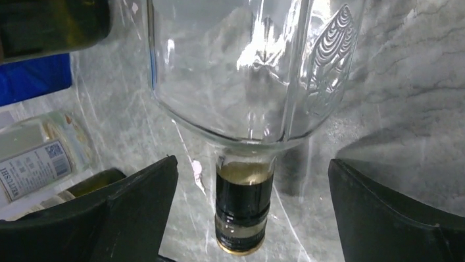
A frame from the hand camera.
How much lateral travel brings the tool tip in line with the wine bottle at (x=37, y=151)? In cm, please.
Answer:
24.3 to the left
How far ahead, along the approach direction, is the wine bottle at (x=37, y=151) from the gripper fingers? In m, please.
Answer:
0.097
